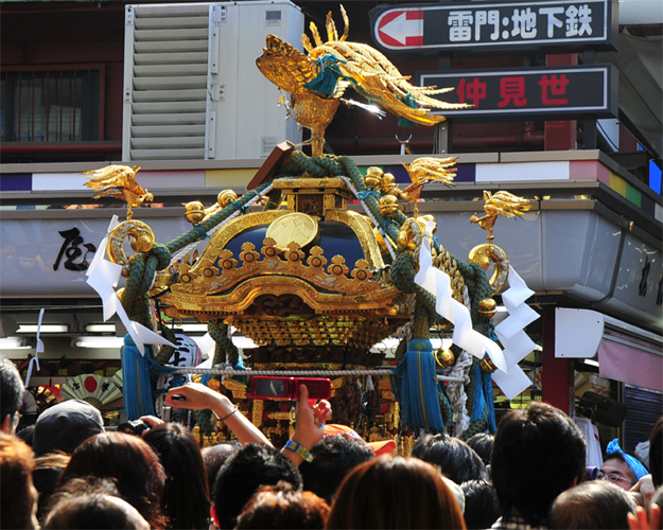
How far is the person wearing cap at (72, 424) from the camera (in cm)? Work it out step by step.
Edge pixels: (33, 450), (94, 407)
True size ≈ 30.0 cm
Size in the image = √((94 − 33)² + (450 − 407)²) = 75 px
Focal length ≈ 1900 px
Depth = focal length × true size / size in the image = 1900 × 30.0 / 75 = 760.0 cm
